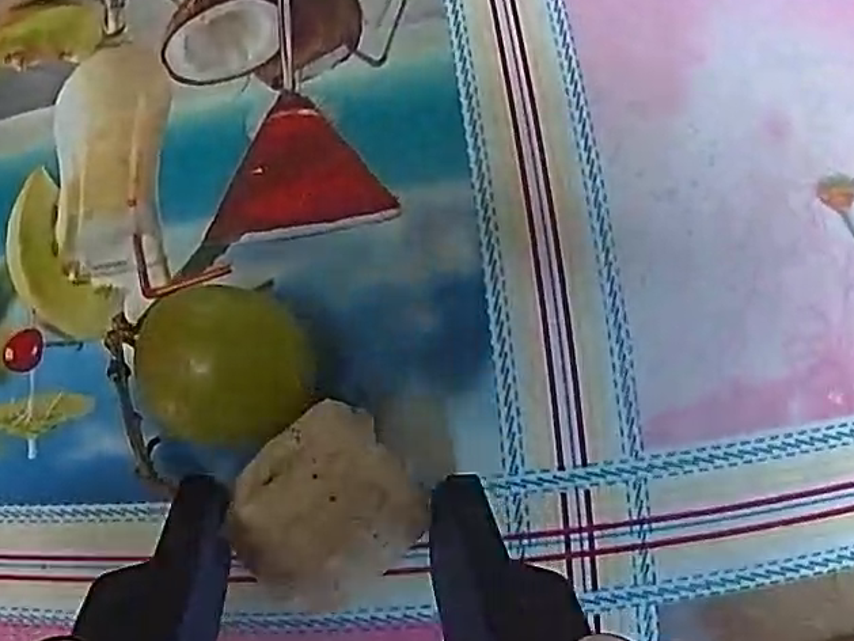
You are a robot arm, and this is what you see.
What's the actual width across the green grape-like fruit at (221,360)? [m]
0.029 m

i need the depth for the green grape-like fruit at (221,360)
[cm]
It's about 12.2 cm away.

